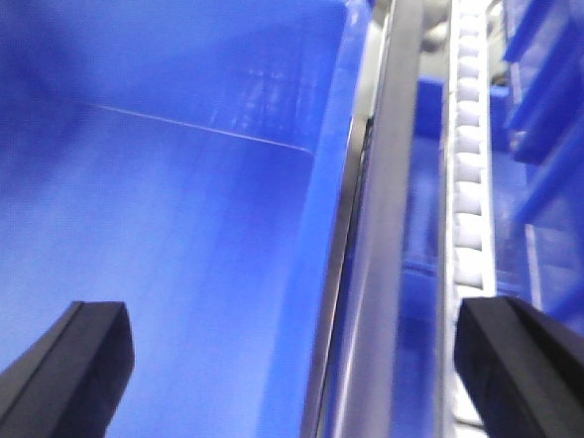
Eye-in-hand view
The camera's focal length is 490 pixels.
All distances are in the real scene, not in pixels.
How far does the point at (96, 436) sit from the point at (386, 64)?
roughly 416 mm
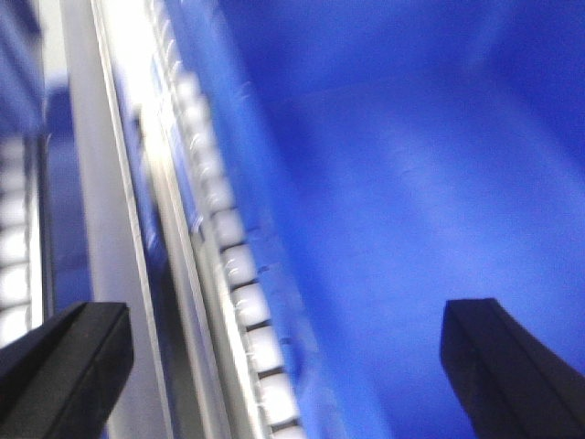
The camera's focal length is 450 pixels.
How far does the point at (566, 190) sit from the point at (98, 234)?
roughly 407 mm
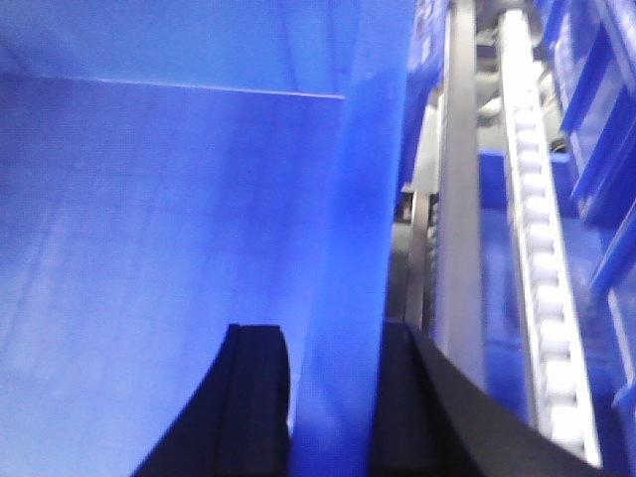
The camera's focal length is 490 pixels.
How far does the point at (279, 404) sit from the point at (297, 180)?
roughly 240 mm
